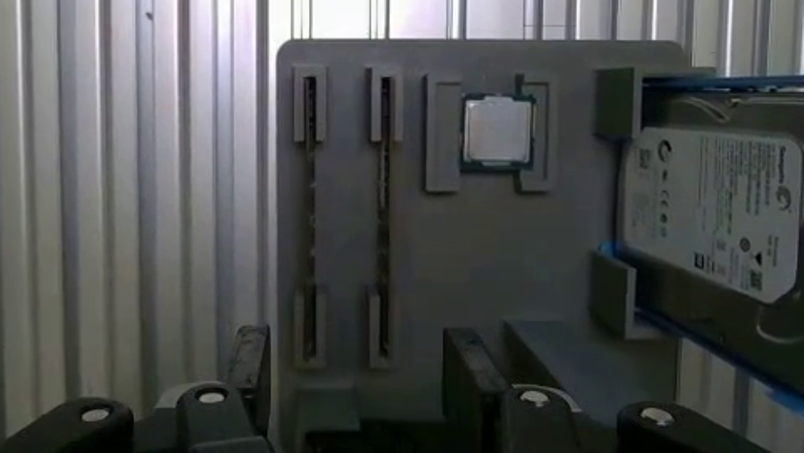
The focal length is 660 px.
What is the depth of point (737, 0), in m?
0.335
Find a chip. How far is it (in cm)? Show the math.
Location: (497, 132)
Edges: (498, 96), (498, 166)
Apparent span = 166 − 96 = 70 px
Actual span ≈ 3.4 cm
Depth = focal length × actual span / apparent span = 660 × 3.4 / 70 = 32.1 cm
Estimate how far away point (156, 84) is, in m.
0.334
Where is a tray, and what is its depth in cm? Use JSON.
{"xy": [510, 268], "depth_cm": 33.5}
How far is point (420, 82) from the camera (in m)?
0.326
